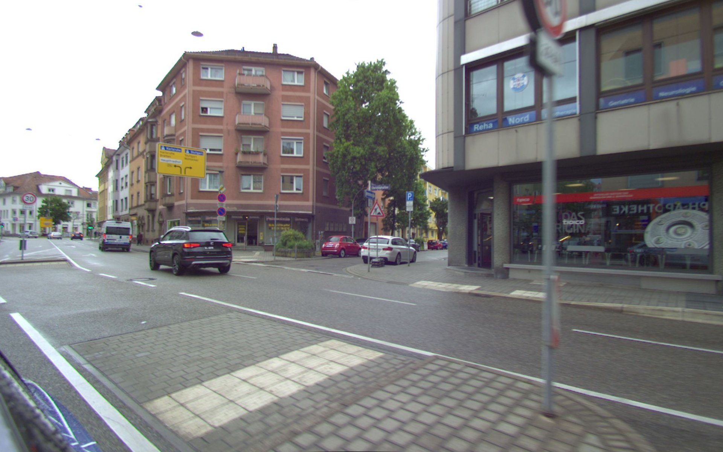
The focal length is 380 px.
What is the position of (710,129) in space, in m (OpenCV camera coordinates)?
(7.72, -2.01, 8.18)

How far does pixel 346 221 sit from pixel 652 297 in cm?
3189

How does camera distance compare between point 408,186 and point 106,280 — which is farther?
point 408,186

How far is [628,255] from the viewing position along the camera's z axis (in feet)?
33.7

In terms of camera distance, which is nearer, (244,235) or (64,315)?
(64,315)

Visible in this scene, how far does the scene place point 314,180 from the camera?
34.2 meters

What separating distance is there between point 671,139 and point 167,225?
3891cm

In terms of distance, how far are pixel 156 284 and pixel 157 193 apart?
106 ft

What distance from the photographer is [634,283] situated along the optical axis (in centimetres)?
1004

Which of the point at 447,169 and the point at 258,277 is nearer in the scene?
the point at 447,169

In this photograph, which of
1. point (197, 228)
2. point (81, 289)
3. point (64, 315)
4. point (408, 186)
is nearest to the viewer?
point (64, 315)

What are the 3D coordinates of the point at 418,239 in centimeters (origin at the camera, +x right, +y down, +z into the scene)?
(1099, 251, 6574)

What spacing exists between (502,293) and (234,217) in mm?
23662

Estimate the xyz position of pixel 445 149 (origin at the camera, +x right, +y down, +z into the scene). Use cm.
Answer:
(296, -242, 1245)

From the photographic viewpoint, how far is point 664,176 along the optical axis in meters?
9.72

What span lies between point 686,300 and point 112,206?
236 ft

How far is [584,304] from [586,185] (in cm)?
491

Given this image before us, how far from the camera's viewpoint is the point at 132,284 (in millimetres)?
12774

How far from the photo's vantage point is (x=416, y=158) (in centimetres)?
3346

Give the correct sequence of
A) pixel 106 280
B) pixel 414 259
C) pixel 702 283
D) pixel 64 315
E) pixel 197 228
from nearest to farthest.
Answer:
pixel 64 315 → pixel 702 283 → pixel 106 280 → pixel 414 259 → pixel 197 228

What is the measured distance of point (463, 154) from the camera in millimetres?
11967

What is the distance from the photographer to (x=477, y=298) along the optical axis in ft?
33.6

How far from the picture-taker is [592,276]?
10550 millimetres
